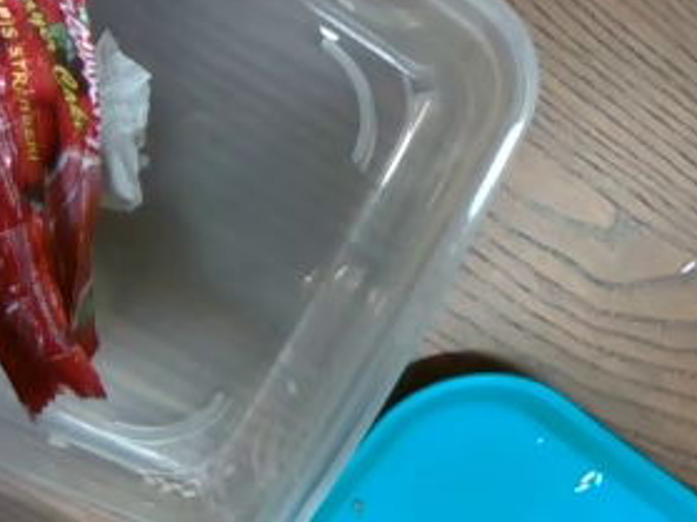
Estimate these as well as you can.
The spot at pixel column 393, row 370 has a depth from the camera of 28.7 centimetres.
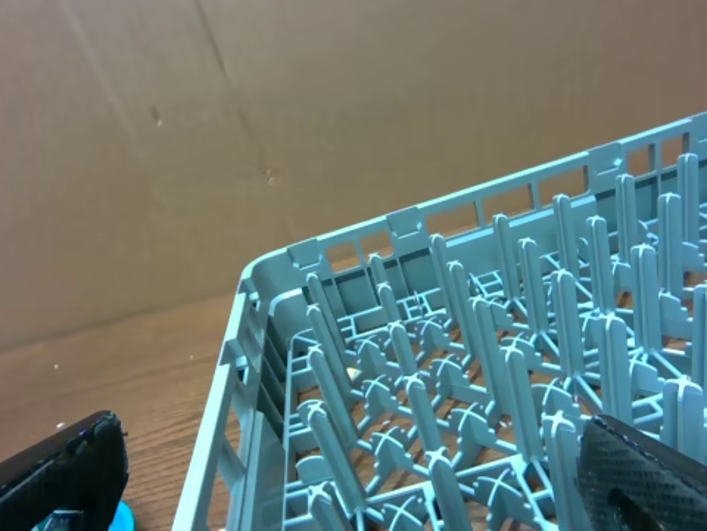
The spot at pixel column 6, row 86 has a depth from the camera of 54.7 centimetres.
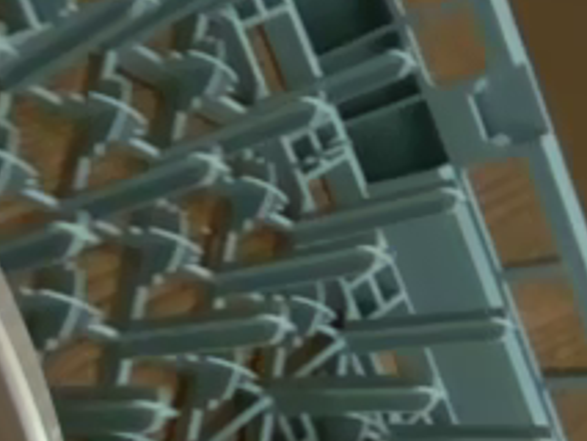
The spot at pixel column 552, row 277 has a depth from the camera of 39.5 centimetres.
